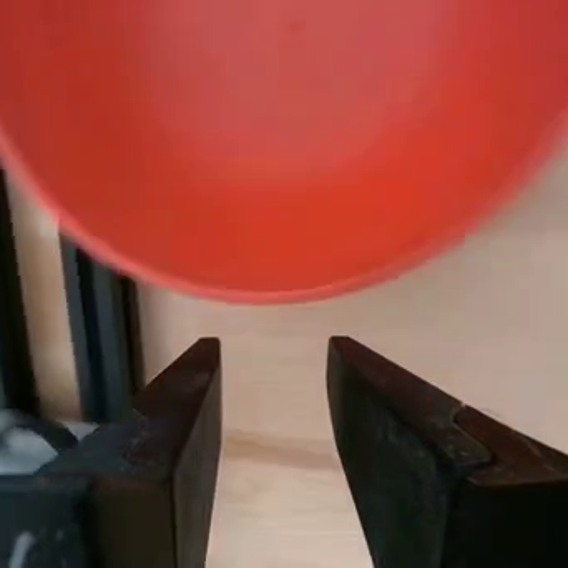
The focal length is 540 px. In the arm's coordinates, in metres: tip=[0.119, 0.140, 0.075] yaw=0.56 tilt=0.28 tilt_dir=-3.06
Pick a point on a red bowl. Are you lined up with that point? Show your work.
Red bowl: pixel (284, 122)
Where the gripper would land: (319, 276)
Error right in the picture ≈ -0.013 m
Error up in the picture ≈ 0.053 m
Picture right, in the arm's axes = (cos(yaw), sin(yaw)) = (cos(0.56), sin(0.56)) = (0.847, 0.531)
Picture up, in the arm's axes = (-sin(yaw), cos(yaw)) = (-0.531, 0.847)
Move = error right · picture right + error up · picture up = -0.013 · (0.847, 0.531) + 0.053 · (-0.531, 0.847) = (-0.039, 0.038) m
Target = tip + move = (0.119, 0.140) + (-0.039, 0.038) = (0.080, 0.178) m
Distance to move = √((-0.039)² + 0.038²) = 0.054 m
Lined up (within 0.02 m)? 0.054 ≥ 0.02, so no
